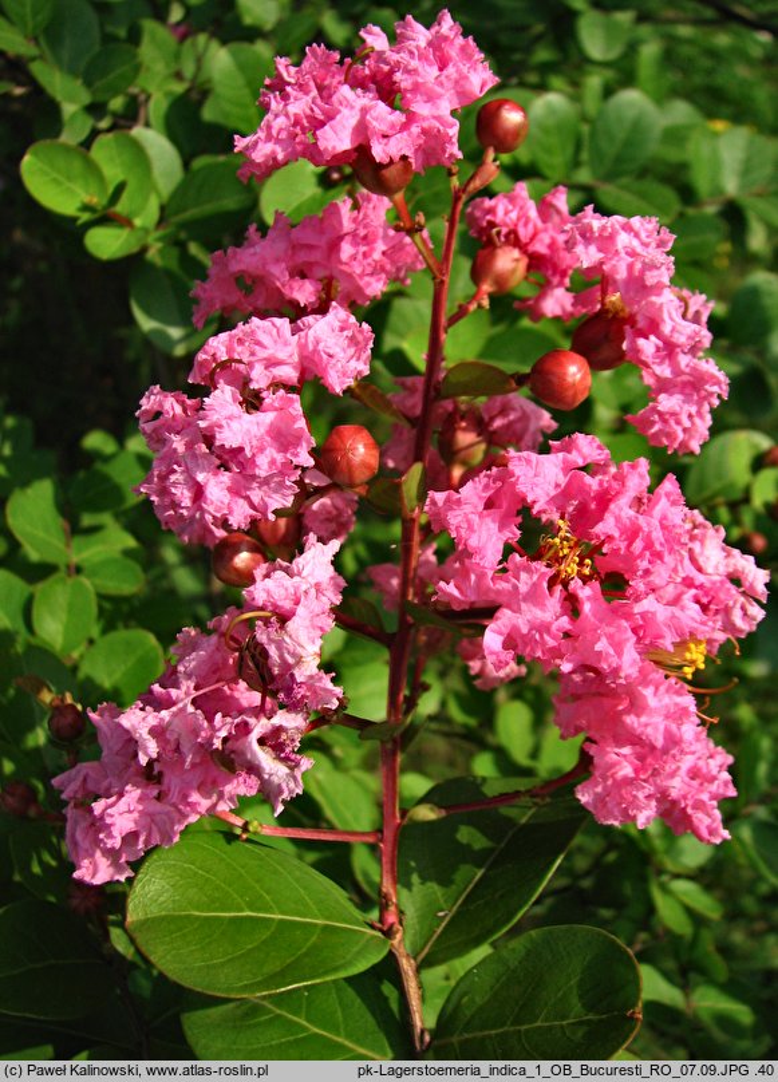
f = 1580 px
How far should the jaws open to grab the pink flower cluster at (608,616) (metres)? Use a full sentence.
The pink flower cluster at (608,616) is approximately 0.041 meters in width.

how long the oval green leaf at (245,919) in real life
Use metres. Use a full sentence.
Measured end to end, the oval green leaf at (245,919) is approximately 0.039 meters.

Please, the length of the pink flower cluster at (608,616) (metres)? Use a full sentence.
From one end to the other, the pink flower cluster at (608,616) is roughly 0.065 meters.

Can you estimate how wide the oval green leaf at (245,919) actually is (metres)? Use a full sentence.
Side to side, the width of the oval green leaf at (245,919) is about 0.023 meters.

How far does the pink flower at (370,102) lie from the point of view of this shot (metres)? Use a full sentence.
The range from the camera to the pink flower at (370,102) is 0.232 meters.

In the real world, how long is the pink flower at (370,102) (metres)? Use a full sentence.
Physically, the pink flower at (370,102) is about 0.039 meters in length.

